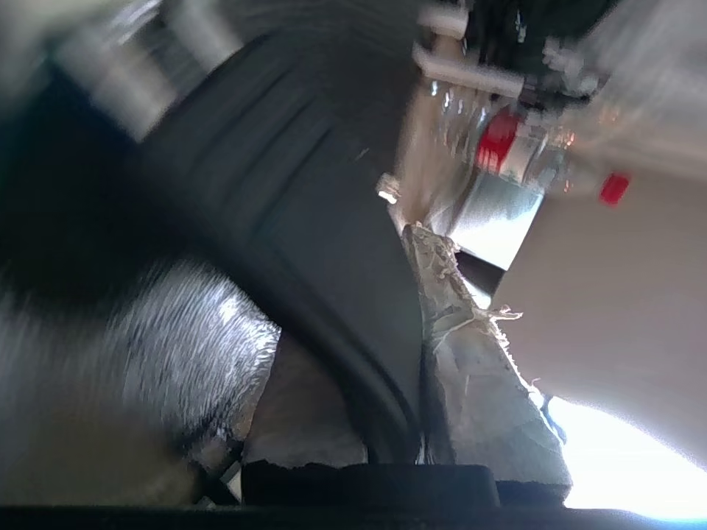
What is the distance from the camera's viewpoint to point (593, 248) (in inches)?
22.66

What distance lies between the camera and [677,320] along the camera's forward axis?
548 millimetres

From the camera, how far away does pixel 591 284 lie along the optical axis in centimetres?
58.4

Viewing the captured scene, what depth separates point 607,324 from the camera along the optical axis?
58.4cm

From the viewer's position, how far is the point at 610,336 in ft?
1.922
